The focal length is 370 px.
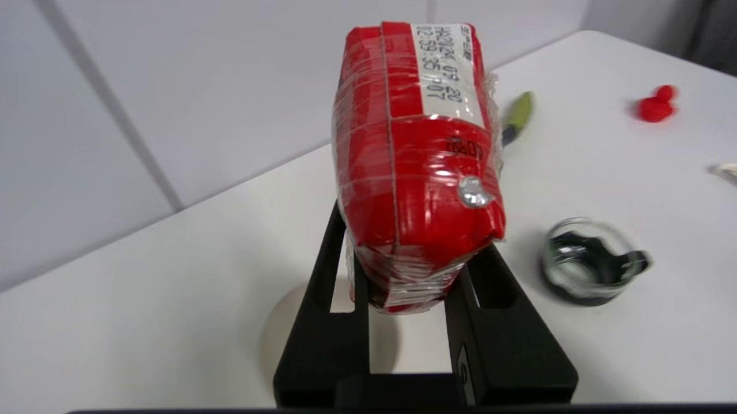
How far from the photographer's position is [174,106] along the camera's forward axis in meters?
0.393

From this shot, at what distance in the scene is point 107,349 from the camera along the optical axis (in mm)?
354

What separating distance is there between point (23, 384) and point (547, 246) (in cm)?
50.4

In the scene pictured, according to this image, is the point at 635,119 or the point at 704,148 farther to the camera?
the point at 635,119

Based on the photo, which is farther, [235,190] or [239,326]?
[235,190]

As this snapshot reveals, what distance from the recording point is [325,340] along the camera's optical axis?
7.2 centimetres

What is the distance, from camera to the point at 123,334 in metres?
0.364

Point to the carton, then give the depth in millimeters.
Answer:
(417, 167), 64 millimeters

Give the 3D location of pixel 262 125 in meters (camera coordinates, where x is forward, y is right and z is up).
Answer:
(0.469, -0.141, 0.109)

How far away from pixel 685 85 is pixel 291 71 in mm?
638

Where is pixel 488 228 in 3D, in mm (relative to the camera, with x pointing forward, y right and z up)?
(63, 20, -3)

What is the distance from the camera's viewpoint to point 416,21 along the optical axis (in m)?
0.505

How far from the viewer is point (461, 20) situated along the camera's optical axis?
55.3 cm

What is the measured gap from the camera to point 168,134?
16.08 inches

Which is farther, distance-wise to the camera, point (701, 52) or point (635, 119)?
point (701, 52)

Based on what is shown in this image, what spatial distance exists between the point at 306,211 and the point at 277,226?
0.040 metres

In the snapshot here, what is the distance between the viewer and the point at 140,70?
0.356 meters

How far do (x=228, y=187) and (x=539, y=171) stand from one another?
41.4 centimetres
